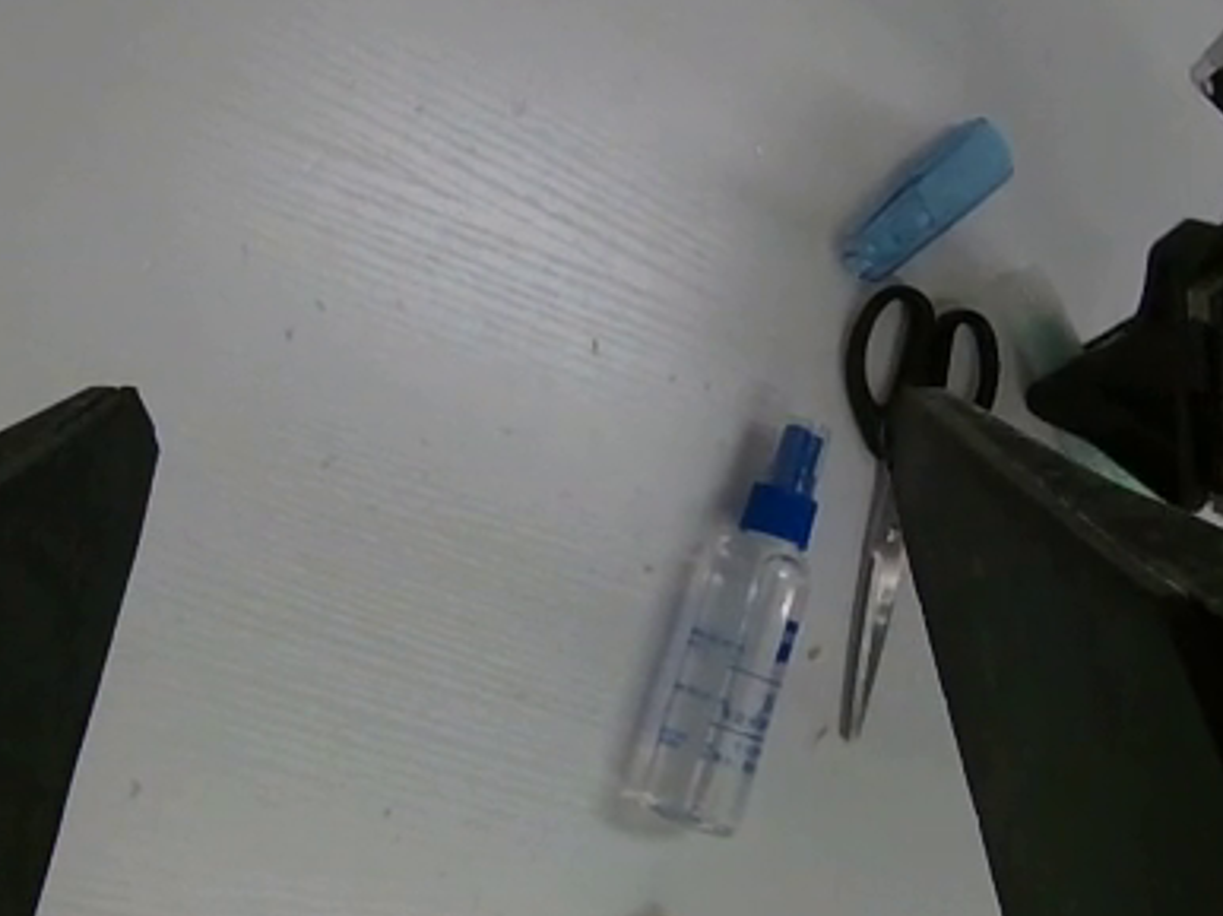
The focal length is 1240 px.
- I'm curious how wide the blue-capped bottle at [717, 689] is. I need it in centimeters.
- approximately 3.5 cm
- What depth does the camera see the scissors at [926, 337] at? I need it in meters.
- approximately 0.445 m
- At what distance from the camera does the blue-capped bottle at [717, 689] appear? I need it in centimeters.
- approximately 37.8 cm
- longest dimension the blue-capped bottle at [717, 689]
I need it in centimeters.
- approximately 12.8 cm
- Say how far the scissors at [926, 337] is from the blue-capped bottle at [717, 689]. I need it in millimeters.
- approximately 149 mm
